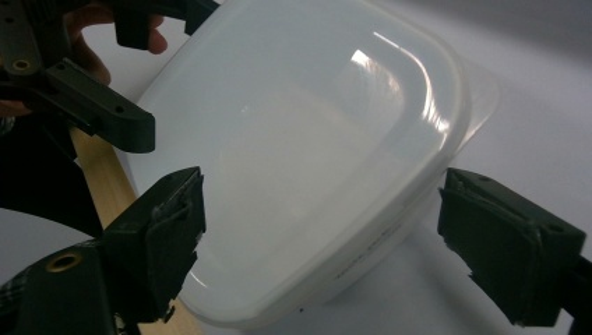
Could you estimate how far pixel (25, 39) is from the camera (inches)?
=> 4.5 inches.
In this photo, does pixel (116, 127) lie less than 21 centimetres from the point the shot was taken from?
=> Yes.
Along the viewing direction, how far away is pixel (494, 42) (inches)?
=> 6.3 inches.
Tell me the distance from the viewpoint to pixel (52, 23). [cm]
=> 12.9 centimetres.
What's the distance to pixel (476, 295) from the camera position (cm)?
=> 12.0 centimetres.
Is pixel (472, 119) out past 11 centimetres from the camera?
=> Yes.
